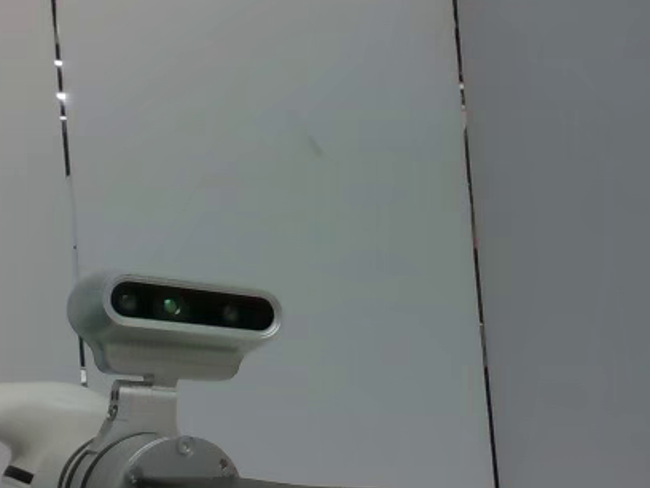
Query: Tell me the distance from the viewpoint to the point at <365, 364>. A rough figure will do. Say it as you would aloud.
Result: Nine hundred sixty-four millimetres.
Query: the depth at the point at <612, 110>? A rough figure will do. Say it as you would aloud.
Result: Eight hundred six millimetres.
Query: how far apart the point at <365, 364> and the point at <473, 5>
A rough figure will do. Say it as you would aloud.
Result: Three hundred eighty-four millimetres.
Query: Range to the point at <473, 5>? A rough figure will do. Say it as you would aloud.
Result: Nine hundred ninety-five millimetres.
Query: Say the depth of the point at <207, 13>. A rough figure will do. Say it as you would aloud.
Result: Nine hundred twenty millimetres.
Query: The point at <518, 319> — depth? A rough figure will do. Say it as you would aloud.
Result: Nine hundred fifty-one millimetres.
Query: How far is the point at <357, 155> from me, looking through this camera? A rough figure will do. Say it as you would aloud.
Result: Nine hundred seventy-one millimetres.
